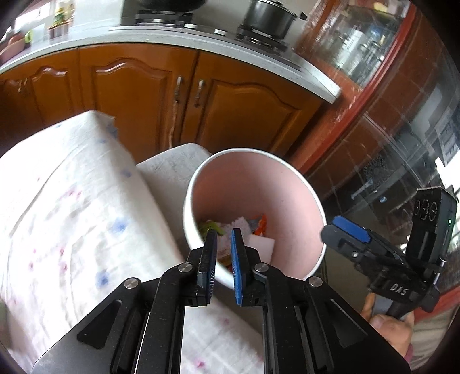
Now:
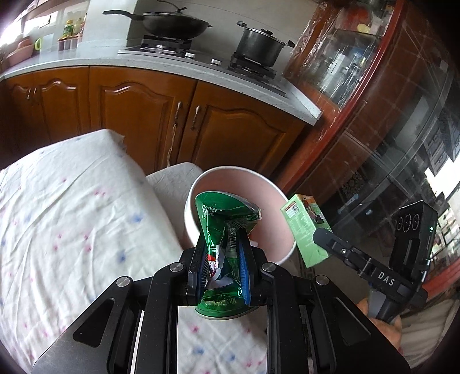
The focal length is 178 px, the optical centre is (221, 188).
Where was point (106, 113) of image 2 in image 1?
[100, 95]
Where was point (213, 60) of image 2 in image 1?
[216, 31]
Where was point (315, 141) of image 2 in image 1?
[333, 121]
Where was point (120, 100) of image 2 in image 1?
[114, 80]
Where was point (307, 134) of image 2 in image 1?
[323, 113]
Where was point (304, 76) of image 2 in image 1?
[317, 52]
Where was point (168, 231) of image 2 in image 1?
[161, 242]
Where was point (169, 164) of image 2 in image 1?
[171, 145]
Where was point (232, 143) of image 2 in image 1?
[241, 121]
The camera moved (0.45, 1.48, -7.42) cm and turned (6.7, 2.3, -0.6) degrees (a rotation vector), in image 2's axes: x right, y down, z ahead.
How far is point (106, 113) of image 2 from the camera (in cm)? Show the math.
Match in image 1: (100, 95)
Lens distortion: too large to triangulate
Depth ~ 57.6 cm
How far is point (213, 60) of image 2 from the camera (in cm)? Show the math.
Match in image 1: (216, 31)
Lens distortion: too large to triangulate
Depth ~ 55.3 cm
